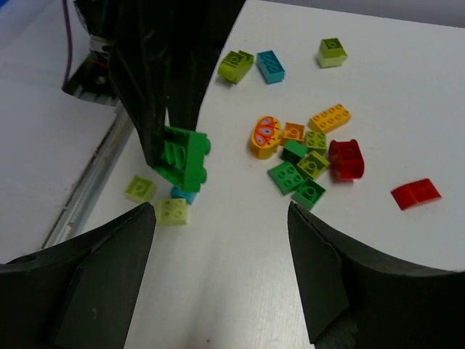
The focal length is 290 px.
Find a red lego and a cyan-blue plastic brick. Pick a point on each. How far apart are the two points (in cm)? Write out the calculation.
Red lego: at (412, 194), depth ≈ 39.4 cm
Cyan-blue plastic brick: at (270, 67), depth ≈ 51.7 cm
Offset in the image plane ≈ 28.9 cm
Depth offset = 51.7 − 39.4 = 12.3 cm
Distance = √(offset in the image plane² + depth offset²) = √(28.9² + 12.3²) = 31.4 cm
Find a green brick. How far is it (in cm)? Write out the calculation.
Pixel: (139, 192)
Edge pixels: (129, 184), (152, 196)
Apparent span = √((152 − 129)² + (196 − 184)²) = 26 px
Real span ≈ 3.6 cm
Depth = focal length × real span ÷ apparent span = 290 × 3.6 ÷ 26 = 40.2 cm
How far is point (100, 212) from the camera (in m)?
0.400
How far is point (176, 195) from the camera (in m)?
0.398
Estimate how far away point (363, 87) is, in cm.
52.3
